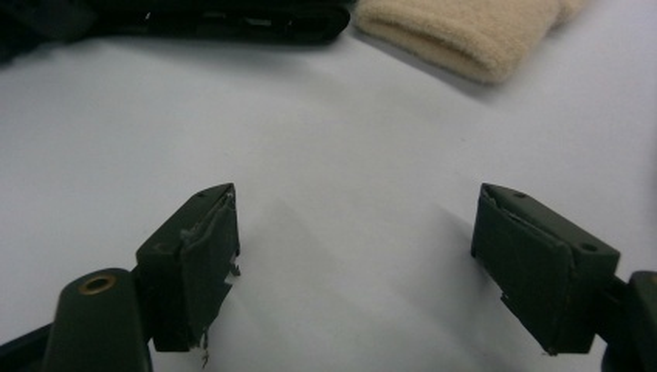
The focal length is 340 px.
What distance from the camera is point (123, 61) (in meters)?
0.149

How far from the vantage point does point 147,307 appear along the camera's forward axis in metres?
0.061

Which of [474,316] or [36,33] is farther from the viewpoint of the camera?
[36,33]

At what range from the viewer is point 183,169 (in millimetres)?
121

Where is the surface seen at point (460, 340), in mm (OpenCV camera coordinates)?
(37, 43, 94)

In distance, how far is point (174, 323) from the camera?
0.062m

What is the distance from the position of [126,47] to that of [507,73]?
165mm

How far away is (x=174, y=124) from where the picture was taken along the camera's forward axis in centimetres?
13.1

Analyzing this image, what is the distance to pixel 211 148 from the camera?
125mm

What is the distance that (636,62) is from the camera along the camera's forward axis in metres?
0.147

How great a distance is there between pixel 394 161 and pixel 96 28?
15.0 centimetres

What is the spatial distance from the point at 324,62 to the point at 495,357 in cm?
12.5

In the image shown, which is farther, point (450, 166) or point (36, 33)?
point (36, 33)

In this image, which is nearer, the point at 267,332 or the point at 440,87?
the point at 267,332

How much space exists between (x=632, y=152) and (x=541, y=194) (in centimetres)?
4.3

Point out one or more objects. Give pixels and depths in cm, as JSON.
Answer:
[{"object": "black glove", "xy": [233, 19], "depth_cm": 14.7}, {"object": "tan cuff", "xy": [465, 30], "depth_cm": 12.7}]

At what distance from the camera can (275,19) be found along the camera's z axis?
14.6cm

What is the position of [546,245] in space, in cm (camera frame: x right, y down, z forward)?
(4.2, 1.2, 6.4)
